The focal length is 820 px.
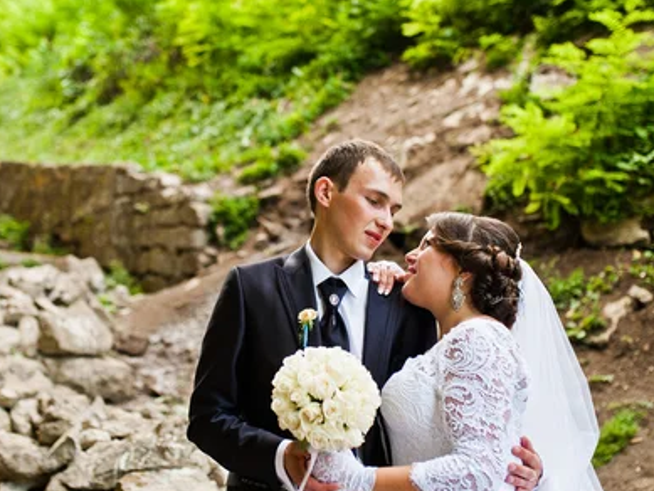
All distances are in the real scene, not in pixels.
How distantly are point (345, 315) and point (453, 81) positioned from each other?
5.75m

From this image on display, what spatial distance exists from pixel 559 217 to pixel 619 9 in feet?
7.37

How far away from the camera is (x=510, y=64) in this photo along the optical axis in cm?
720

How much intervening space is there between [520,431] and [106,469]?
99.8 inches

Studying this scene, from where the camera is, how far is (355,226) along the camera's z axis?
7.64 ft

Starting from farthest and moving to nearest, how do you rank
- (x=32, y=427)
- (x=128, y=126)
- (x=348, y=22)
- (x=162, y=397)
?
(x=128, y=126), (x=348, y=22), (x=162, y=397), (x=32, y=427)

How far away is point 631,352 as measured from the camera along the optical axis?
186 inches

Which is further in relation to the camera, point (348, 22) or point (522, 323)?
point (348, 22)

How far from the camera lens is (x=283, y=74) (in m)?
9.95

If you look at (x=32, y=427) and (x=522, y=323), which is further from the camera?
(x=32, y=427)

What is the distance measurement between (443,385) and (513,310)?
36 centimetres

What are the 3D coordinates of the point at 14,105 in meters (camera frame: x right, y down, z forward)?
(-6.23, -2.80, 15.86)

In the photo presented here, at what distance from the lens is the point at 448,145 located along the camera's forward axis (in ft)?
22.5

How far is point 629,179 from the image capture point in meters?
5.33

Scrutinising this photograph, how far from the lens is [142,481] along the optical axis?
13.0 feet

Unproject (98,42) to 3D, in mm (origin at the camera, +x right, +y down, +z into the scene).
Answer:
(-3829, -3393, 13369)

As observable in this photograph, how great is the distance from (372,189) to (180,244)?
20.4 ft

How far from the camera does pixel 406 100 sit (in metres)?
7.98

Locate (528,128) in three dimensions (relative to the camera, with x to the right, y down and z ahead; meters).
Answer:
(1.34, -0.78, 5.52)

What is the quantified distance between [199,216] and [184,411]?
9.52ft

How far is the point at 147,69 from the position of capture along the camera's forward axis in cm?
1191

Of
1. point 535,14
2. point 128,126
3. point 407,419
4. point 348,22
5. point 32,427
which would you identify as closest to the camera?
point 407,419
